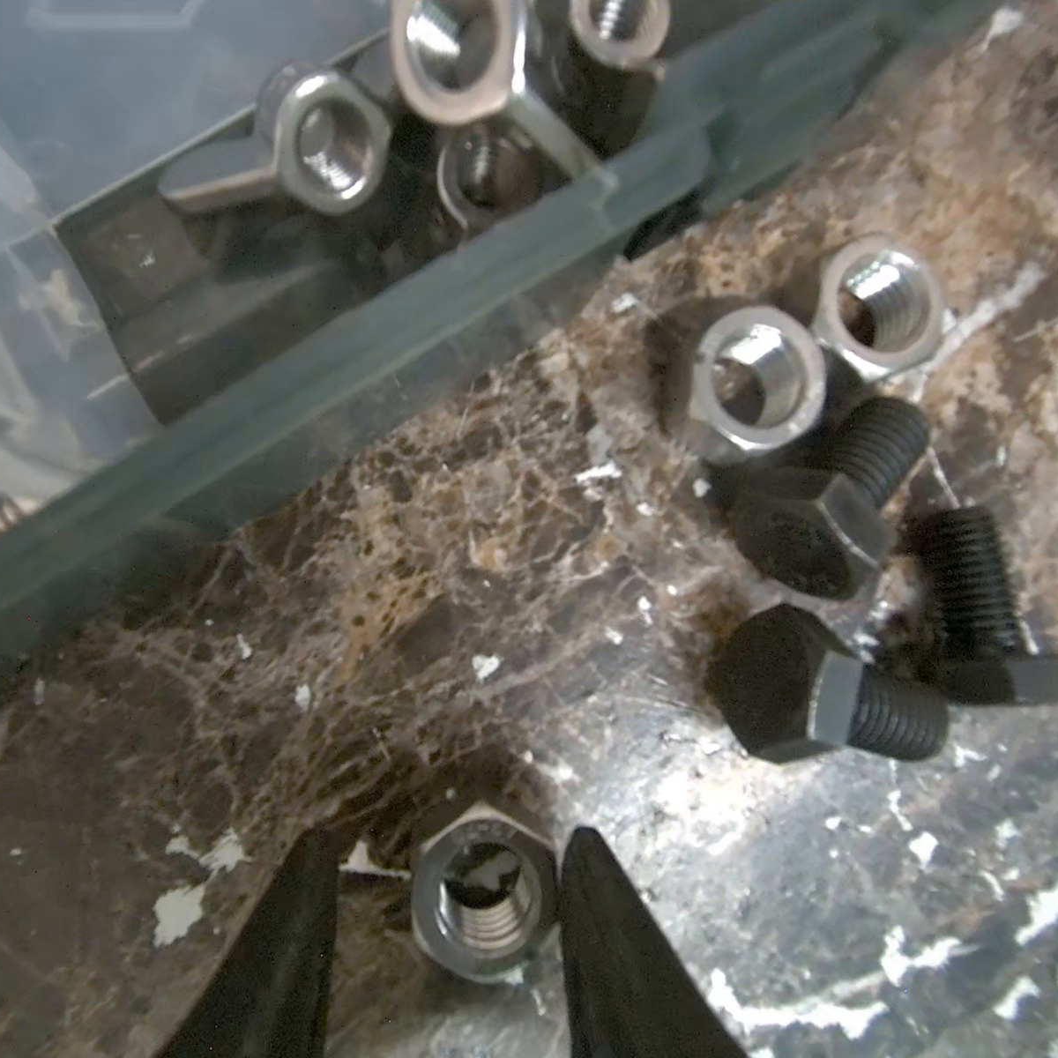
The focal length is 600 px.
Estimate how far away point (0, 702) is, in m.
0.106
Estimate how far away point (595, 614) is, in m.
0.111
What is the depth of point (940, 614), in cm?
10.9
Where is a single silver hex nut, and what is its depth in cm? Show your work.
Position in the image: (479, 902)
Edge pixels: (435, 962), (524, 826)
Span in pixels = sqrt((524 - 435)**2 + (962 - 826)**2) = 163 px
True span ~ 2.5 cm
Distance from the camera = focal length * true span / span in pixels = 600 * 2.5 / 163 = 9.2 cm
